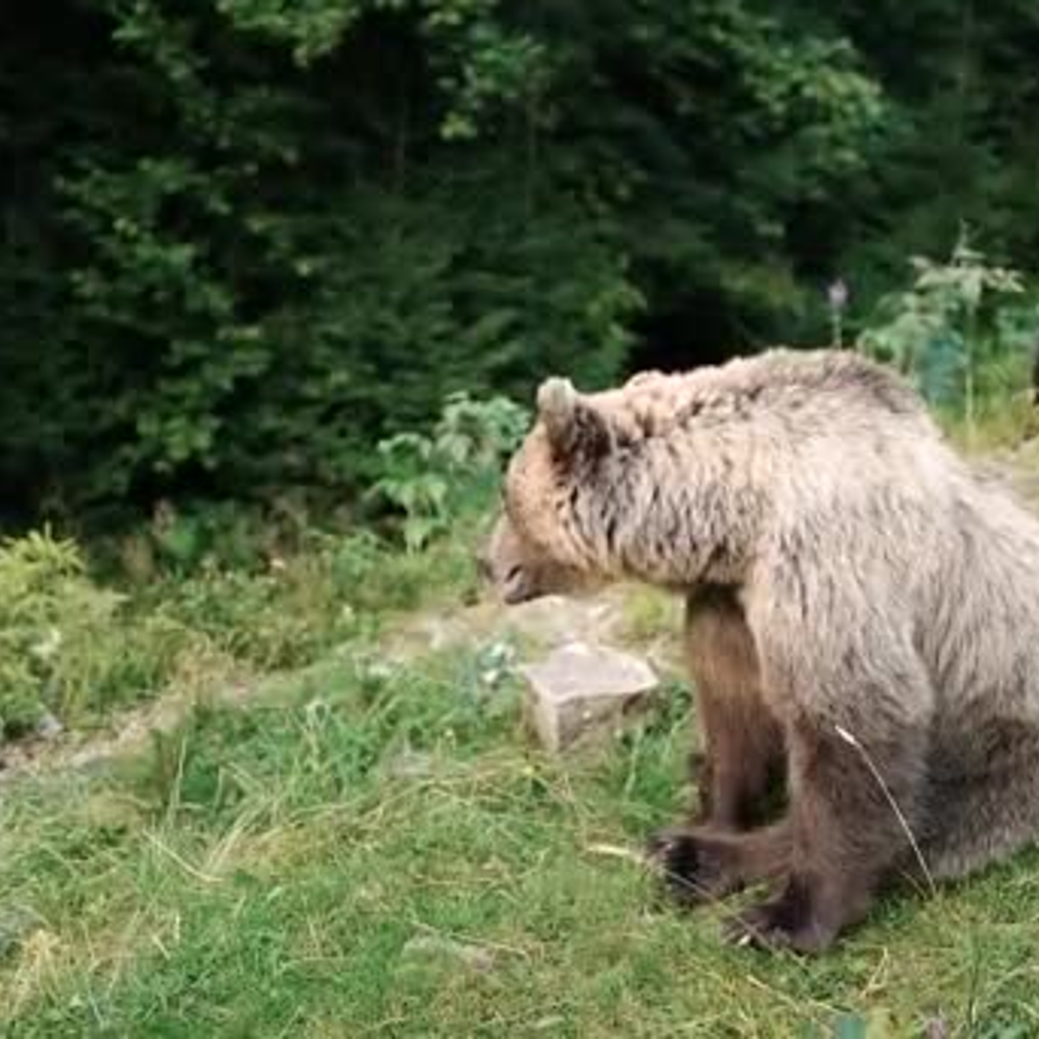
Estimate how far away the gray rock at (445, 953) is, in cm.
422.7
